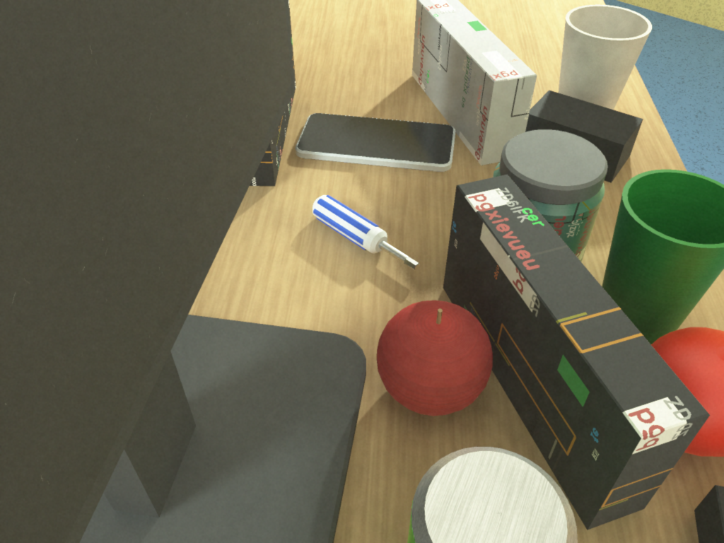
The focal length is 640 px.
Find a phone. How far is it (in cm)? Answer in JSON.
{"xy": [377, 142], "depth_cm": 57.7}
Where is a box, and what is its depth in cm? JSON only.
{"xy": [471, 77], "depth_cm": 54.6}
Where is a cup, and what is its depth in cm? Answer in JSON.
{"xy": [658, 261], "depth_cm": 35.8}
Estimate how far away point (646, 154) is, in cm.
57.9
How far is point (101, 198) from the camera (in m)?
0.219
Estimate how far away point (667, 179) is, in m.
0.391
